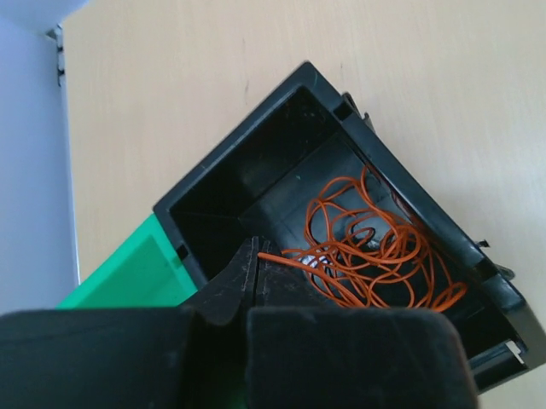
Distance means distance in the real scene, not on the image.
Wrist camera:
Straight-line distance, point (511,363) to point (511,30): 18.3 cm.
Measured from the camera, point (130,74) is 32.2 cm away.
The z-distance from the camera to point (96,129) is 33.8 cm.
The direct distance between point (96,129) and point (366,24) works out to 27.3 cm.
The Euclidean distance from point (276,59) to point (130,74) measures 15.8 cm.
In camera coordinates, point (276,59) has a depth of 25.6 cm.
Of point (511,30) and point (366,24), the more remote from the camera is point (366,24).
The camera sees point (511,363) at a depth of 15.1 cm.
